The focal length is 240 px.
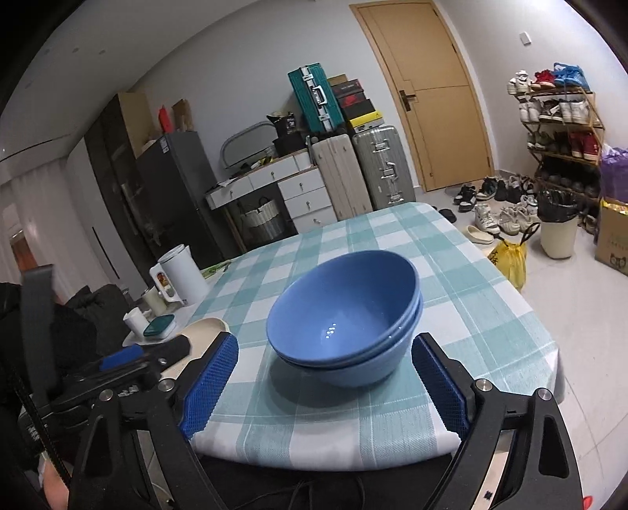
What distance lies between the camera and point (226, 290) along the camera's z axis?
0.61 metres

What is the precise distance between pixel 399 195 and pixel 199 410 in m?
1.82

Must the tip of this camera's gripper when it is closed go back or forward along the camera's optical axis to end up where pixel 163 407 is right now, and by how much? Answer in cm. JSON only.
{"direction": "back", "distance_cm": 7.2}

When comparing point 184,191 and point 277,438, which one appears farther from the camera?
point 184,191

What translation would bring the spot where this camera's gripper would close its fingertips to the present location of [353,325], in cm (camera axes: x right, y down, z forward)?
(3.6, 3.2, 17.5)

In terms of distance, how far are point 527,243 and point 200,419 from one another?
4.689ft

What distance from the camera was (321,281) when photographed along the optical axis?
1.034 ft

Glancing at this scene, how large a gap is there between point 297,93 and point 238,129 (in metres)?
0.77

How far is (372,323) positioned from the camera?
29.8 cm

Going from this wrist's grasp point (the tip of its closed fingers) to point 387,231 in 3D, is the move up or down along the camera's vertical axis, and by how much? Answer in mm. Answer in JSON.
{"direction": "up", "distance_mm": 137}

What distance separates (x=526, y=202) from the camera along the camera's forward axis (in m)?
1.03

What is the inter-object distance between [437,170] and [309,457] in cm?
237.7

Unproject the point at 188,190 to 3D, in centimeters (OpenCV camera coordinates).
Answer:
(-112.2, -66.5, 167.2)

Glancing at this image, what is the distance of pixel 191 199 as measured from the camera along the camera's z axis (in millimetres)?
1706

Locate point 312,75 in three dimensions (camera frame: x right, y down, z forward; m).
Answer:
(-0.089, -1.407, 1.308)

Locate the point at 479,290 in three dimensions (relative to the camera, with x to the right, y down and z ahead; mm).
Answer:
(229, 28, 306)

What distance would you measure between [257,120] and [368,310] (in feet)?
7.14

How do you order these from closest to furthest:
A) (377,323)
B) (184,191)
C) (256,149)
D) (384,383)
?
(384,383) → (377,323) → (184,191) → (256,149)

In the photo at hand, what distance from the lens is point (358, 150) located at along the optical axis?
5.120 feet

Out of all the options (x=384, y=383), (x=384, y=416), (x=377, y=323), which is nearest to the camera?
(x=384, y=416)

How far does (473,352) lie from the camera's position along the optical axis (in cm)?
22.9

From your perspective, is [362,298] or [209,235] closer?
[362,298]

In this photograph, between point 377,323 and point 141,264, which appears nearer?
point 377,323

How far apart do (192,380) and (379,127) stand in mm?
1838

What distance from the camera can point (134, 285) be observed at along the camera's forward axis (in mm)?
2211

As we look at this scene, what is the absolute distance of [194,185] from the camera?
1735 millimetres

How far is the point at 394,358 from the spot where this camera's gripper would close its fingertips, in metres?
0.11
